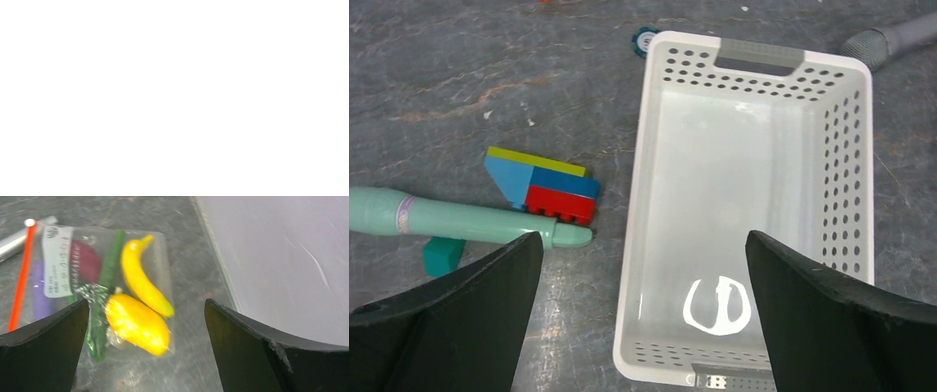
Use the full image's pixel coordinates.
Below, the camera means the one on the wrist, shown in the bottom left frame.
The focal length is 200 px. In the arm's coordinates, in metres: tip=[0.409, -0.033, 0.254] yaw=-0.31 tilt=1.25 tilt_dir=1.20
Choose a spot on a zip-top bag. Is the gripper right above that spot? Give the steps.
Zip-top bag: at (101, 293)
Spot straight below the gripper: (129, 329)
Gap right in the image ~ -0.046 m
Gap up in the image ~ 0.057 m
Image right, in the arm's axes = (cos(yaw), sin(yaw)) = (cos(-0.31), sin(-0.31)) = (0.952, -0.305)
Image up, in the arm's axes = (-sin(yaw), cos(yaw)) = (0.305, 0.952)
Move = gap right * image right + gap up * image up = -0.046 * (0.952, -0.305) + 0.057 * (0.305, 0.952) = (-0.026, 0.068) m
Goal = tip + move = (0.409, -0.033) + (-0.026, 0.068) = (0.383, 0.035) m
Distance to move = sqrt((-0.026)**2 + 0.068**2) = 0.073 m
Lined up (within 0.02 m)? 0.073 >= 0.02, so no
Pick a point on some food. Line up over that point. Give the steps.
Food: at (138, 279)
Spot straight below the gripper: (129, 329)
Gap right in the image ~ 0.013 m
Gap up in the image ~ 0.083 m
Image right, in the arm's axes = (cos(yaw), sin(yaw)) = (cos(-0.31), sin(-0.31)) = (0.952, -0.305)
Image up, in the arm's axes = (-sin(yaw), cos(yaw)) = (0.305, 0.952)
Move = gap right * image right + gap up * image up = 0.013 * (0.952, -0.305) + 0.083 * (0.305, 0.952) = (0.038, 0.075) m
Goal = tip + move = (0.409, -0.033) + (0.038, 0.075) = (0.447, 0.042) m
Distance to move = sqrt(0.038**2 + 0.075**2) = 0.084 m
Lined up already (within 0.02 m)? 0.084 >= 0.02, so no
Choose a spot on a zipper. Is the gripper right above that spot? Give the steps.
Zipper: at (21, 281)
Spot straight below the gripper: (129, 329)
Gap right in the image ~ -0.189 m
Gap up in the image ~ 0.085 m
Image right, in the arm's axes = (cos(yaw), sin(yaw)) = (cos(-0.31), sin(-0.31)) = (0.952, -0.305)
Image up, in the arm's axes = (-sin(yaw), cos(yaw)) = (0.305, 0.952)
Move = gap right * image right + gap up * image up = -0.189 * (0.952, -0.305) + 0.085 * (0.305, 0.952) = (-0.154, 0.139) m
Goal = tip + move = (0.409, -0.033) + (-0.154, 0.139) = (0.255, 0.106) m
Distance to move = sqrt((-0.154)**2 + 0.139**2) = 0.207 m
Lined up (within 0.02 m)? 0.207 >= 0.02, so no
